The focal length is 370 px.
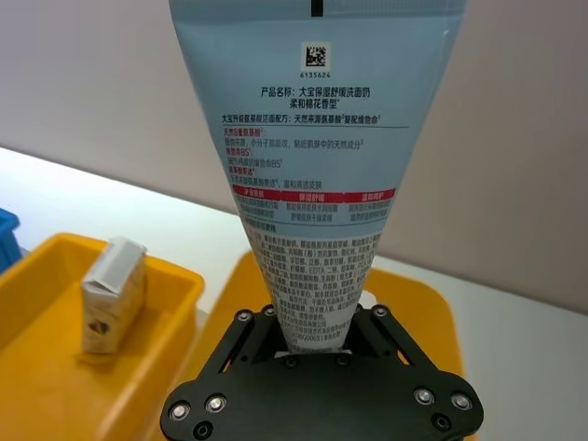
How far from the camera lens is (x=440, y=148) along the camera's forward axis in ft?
1.455

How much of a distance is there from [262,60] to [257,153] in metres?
0.021

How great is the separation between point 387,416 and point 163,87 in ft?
1.640

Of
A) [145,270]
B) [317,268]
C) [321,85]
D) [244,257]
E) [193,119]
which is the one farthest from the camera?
[193,119]

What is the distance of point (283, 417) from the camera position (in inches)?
4.09

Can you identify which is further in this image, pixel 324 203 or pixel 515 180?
pixel 515 180

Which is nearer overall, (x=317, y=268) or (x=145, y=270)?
(x=317, y=268)

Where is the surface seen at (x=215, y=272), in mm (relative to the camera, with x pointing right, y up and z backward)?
(-103, -68, -481)

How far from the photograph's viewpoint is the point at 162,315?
0.408m

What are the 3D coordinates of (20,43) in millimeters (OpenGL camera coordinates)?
(-381, 248, -510)

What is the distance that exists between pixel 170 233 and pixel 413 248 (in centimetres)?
35.6

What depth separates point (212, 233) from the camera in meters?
0.535

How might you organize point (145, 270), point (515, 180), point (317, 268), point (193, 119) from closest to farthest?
point (317, 268) < point (145, 270) < point (515, 180) < point (193, 119)

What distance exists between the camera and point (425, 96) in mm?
86

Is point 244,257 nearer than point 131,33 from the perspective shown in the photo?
Yes

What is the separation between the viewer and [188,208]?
0.571 metres

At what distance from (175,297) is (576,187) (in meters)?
0.474

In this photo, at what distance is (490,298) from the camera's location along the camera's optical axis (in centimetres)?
52.6

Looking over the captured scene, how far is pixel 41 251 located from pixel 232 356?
1.096 feet

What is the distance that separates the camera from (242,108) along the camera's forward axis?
0.281 ft

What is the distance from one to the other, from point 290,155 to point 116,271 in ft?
0.929

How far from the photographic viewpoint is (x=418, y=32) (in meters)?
0.077

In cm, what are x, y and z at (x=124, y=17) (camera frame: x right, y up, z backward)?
(-21.0, 25.2, -45.0)
